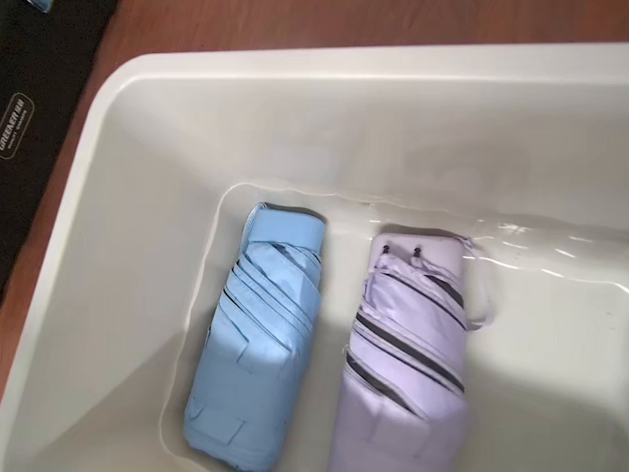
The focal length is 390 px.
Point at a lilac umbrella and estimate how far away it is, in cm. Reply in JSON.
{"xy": [402, 400], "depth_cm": 20.6}
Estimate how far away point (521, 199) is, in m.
0.180
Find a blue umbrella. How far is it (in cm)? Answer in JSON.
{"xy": [258, 352], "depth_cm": 24.6}
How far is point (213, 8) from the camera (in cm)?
36.5
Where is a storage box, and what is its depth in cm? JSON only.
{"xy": [336, 57], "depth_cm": 14.6}
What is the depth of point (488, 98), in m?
0.131
